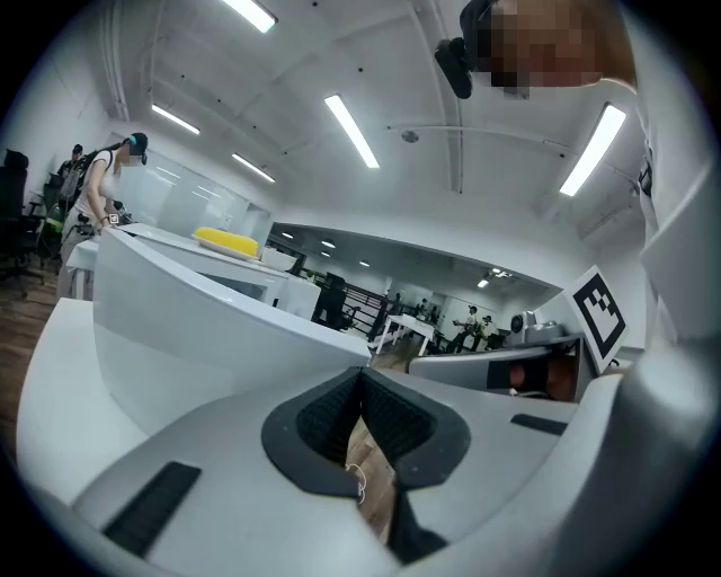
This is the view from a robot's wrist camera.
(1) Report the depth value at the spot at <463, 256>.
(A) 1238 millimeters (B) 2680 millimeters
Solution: B
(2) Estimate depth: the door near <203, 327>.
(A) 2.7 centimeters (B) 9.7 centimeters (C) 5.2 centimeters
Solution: B
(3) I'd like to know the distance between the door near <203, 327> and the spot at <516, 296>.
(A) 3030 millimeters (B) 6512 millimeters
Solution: B
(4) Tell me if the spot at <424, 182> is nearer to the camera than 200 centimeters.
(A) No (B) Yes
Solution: A
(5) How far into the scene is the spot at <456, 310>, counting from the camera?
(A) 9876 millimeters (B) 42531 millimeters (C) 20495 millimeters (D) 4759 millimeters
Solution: D
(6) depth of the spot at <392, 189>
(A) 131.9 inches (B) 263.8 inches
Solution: A
